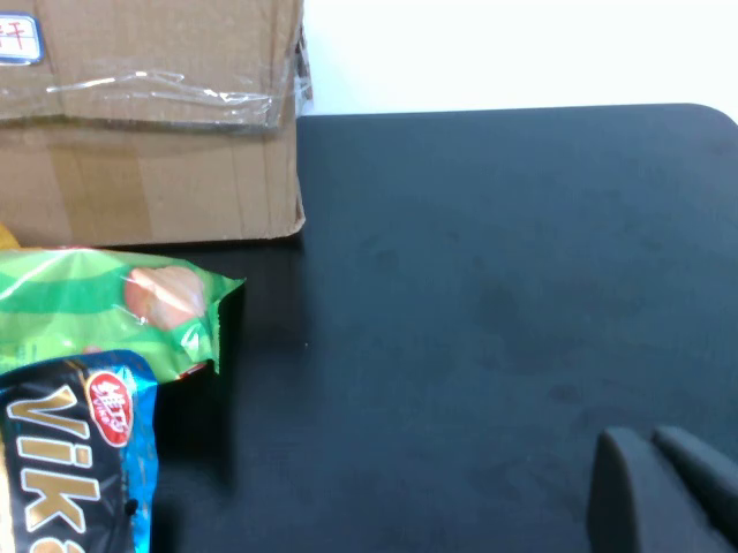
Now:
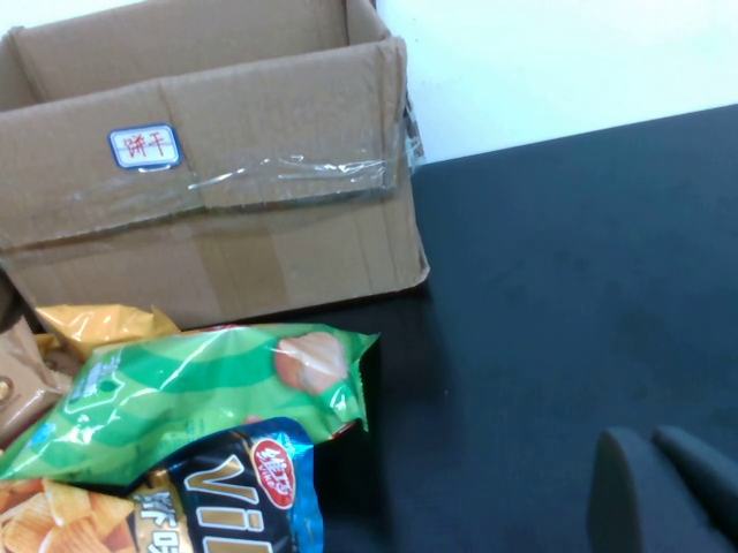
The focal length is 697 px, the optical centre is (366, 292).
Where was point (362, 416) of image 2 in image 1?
[214, 358]
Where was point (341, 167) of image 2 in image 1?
[223, 96]
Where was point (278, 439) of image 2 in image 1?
[119, 373]
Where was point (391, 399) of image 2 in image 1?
[249, 345]
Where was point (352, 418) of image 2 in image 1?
[203, 359]
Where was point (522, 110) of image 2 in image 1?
[417, 75]
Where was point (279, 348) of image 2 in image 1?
[131, 277]
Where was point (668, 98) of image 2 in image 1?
[553, 88]
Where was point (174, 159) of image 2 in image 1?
[35, 56]
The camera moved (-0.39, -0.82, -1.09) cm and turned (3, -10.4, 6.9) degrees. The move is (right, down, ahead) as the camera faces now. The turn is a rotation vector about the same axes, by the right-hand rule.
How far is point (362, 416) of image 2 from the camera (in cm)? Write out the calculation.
Match in image 1: (214, 358)
Lens distortion: small
Corrected for the turn = (214, 358) rotated by (-3, 10.4, -6.9) degrees = (353, 403)
Shift in y = 403 - 416 = -13 px
Pixels from centre = 403 - 292 = 111 px
Depth = (focal length * move down - pixels from centre * move ahead) / shift = (697 * (-0.82) - 111 * (-1.09)) / (-13) = (-571.54 - (-120.99)) / (-13) = -450.55 / (-13) = 34.7 cm
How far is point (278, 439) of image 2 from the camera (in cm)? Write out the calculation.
Match in image 1: (119, 373)
Lens distortion: small
Corrected for the turn = (119, 373) rotated by (-3, 10.4, -6.9) degrees = (266, 427)
Shift in x = 266 - 278 = -12 px
Pixels from centre = 266 - 366 = -100 px
Depth = (focal length * move right - pixels from centre * move ahead) / shift = (697 * (-0.39) - (-100) * (-1.09)) / (-12) = (-271.83 - 109) / (-12) = -380.83 / (-12) = 31.7 cm
